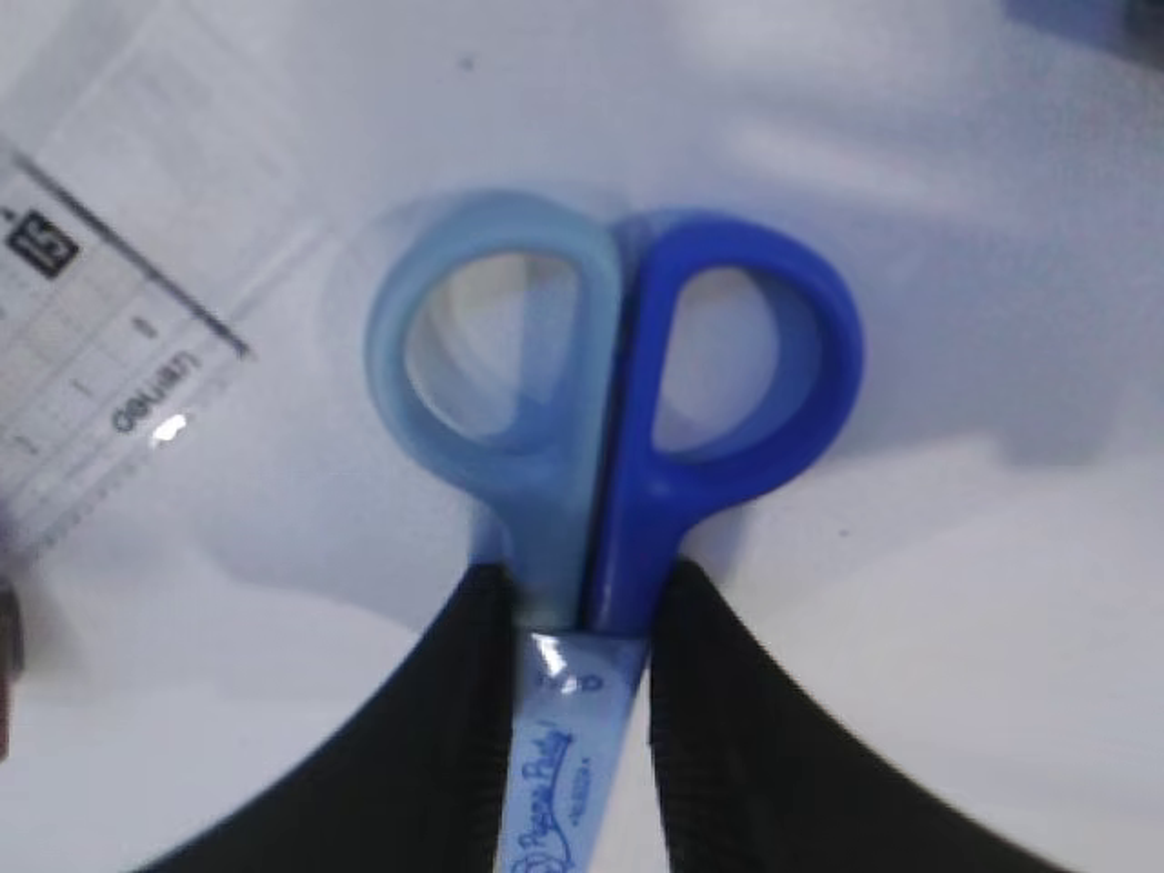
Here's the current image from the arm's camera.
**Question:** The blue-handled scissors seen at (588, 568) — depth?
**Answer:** 11.0 centimeters.

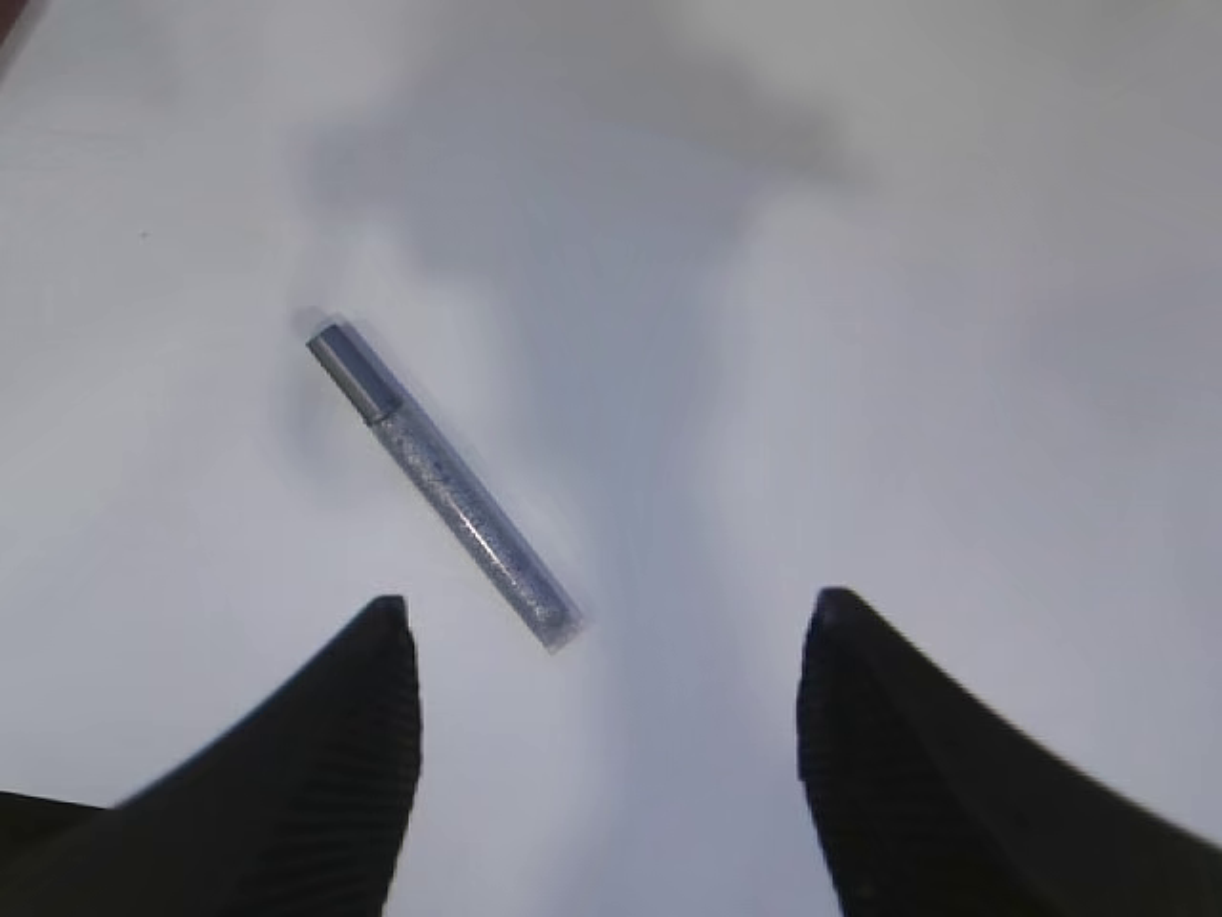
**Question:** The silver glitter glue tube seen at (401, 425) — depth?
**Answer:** 29.8 centimeters.

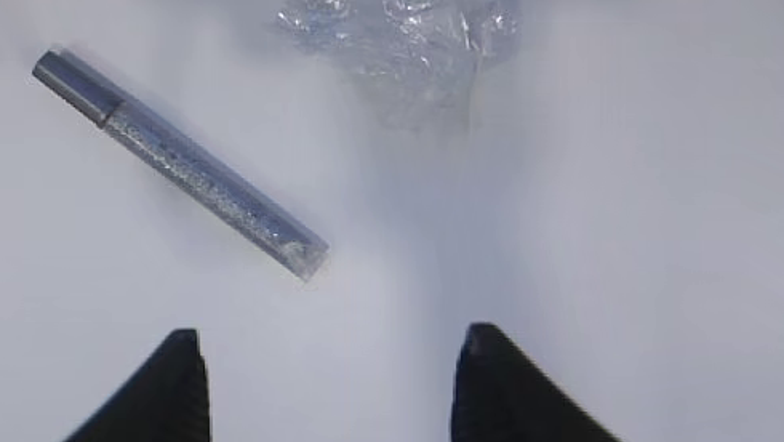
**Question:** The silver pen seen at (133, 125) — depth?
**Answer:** 29.6 centimeters.

